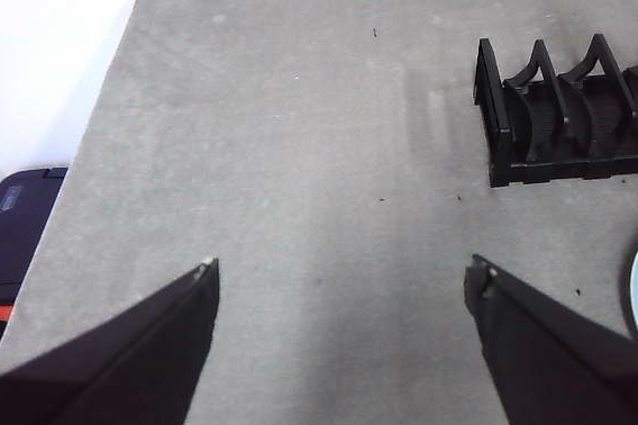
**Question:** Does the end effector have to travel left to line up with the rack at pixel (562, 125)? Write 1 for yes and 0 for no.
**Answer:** 0

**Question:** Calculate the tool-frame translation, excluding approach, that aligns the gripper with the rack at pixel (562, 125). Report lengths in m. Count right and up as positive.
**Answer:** [0.183, -0.044]

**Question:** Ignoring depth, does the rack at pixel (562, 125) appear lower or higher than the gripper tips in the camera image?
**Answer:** higher

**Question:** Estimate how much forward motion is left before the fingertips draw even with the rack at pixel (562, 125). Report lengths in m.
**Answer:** 0.302

